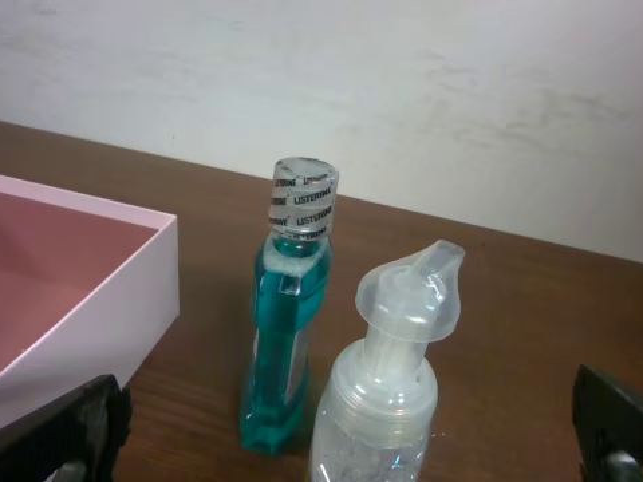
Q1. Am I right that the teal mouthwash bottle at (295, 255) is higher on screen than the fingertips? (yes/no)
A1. Yes

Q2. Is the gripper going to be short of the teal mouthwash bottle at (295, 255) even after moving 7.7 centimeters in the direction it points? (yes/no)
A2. Yes

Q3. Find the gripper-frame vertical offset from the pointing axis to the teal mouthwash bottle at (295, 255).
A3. Down 2.3 centimeters

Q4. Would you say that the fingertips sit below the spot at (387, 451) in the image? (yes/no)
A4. No

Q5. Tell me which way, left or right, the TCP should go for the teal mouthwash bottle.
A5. Left

